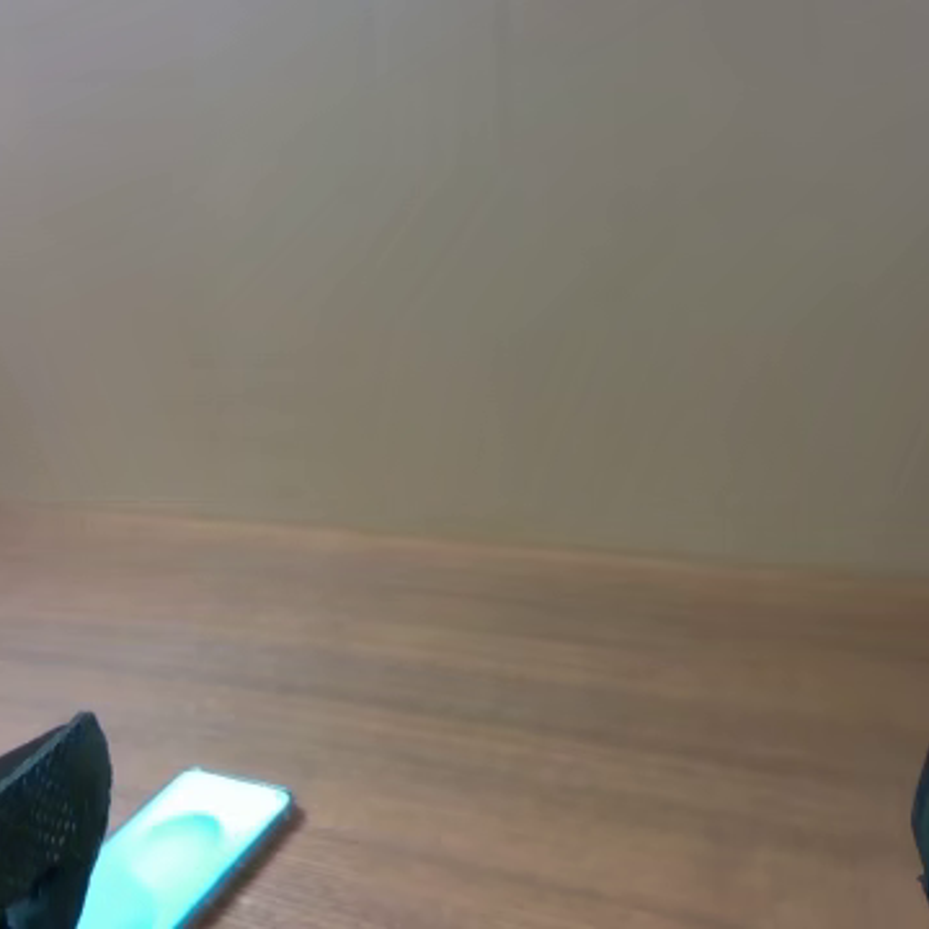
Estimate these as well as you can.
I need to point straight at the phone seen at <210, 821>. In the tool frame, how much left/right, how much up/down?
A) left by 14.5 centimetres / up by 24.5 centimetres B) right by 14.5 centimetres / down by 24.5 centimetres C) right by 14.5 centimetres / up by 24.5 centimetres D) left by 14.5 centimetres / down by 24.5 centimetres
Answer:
D
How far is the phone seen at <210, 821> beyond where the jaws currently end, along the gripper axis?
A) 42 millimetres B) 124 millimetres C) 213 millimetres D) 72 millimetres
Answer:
C
